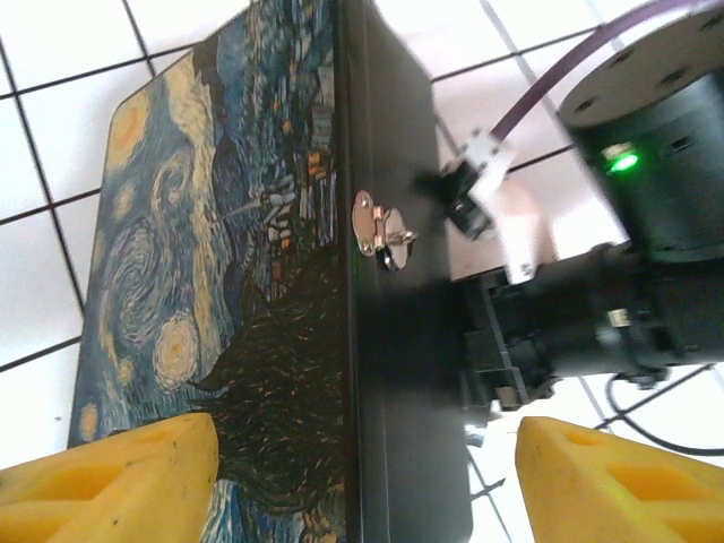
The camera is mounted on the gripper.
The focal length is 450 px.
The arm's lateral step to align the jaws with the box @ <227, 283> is 5 cm to the left.
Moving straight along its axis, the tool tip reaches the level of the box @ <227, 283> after 7 cm.
